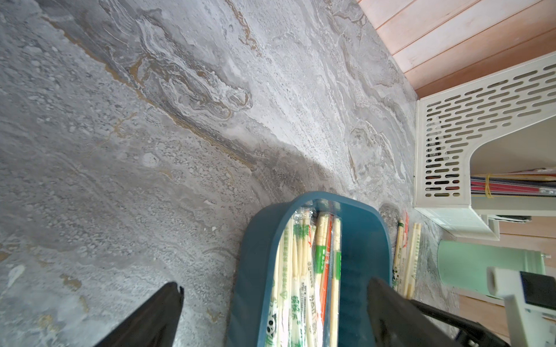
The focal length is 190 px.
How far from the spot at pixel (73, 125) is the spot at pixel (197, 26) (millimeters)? 121 millimeters or so.
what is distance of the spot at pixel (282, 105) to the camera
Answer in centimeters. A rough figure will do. The camera is 22 centimeters from the spot at pixel (282, 105).
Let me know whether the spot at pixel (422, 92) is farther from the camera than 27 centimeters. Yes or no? yes
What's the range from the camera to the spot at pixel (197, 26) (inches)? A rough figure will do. About 7 inches from the camera.
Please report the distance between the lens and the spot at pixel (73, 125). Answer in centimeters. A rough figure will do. Around 12 centimeters.
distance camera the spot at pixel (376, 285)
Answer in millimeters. 88 millimeters.
